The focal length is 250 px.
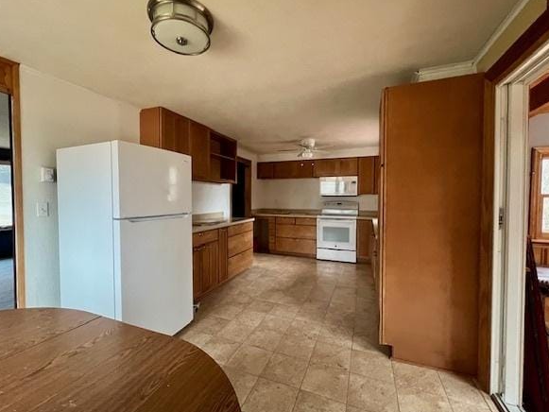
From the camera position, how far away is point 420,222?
1740 mm

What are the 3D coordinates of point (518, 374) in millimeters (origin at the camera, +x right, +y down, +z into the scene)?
(1383, 961, 1468)

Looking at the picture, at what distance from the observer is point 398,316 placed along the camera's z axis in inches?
71.5

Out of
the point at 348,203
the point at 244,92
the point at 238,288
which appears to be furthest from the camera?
the point at 348,203

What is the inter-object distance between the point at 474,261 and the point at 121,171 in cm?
237

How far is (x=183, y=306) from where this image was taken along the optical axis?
219 cm

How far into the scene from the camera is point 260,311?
2.64 meters

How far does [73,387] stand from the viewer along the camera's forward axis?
599mm

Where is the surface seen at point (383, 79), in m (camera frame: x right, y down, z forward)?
(0.88, -1.03, 2.07)

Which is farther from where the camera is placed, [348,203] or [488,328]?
[348,203]

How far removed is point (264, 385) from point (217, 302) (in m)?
1.38

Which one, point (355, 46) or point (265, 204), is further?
point (265, 204)

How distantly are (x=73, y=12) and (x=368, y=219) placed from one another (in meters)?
4.37

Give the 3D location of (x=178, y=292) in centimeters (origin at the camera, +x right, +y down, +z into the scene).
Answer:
(-84, 75, 212)

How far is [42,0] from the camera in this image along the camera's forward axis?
1.18 meters

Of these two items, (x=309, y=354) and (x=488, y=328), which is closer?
(x=488, y=328)

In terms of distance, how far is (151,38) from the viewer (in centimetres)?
148

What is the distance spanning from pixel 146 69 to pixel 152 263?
1465 millimetres

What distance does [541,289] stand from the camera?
225cm

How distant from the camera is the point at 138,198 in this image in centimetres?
174

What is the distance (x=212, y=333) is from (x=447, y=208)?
209cm

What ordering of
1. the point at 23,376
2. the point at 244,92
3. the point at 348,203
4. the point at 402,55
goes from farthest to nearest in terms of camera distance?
the point at 348,203 > the point at 244,92 > the point at 402,55 > the point at 23,376

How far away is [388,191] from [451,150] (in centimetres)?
44
